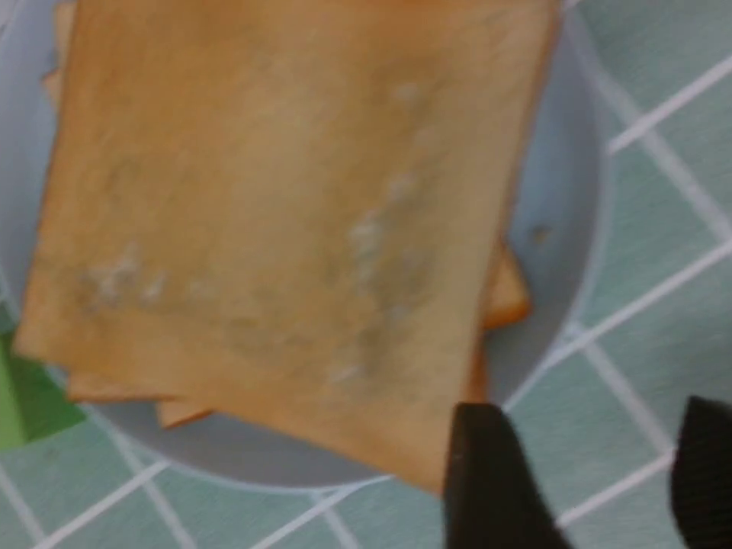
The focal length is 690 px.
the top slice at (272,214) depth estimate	15.8cm
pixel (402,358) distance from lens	15.7cm
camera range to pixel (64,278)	17.1cm
